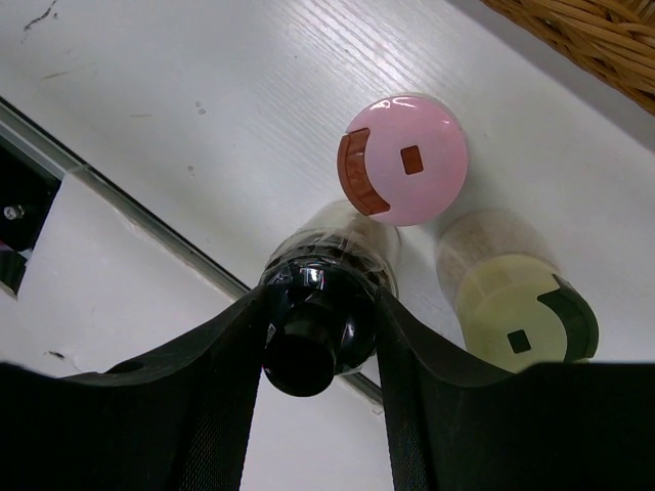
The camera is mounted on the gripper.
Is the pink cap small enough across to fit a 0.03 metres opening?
no

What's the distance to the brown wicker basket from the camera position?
0.158 metres

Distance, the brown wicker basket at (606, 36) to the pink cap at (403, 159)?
0.100 metres

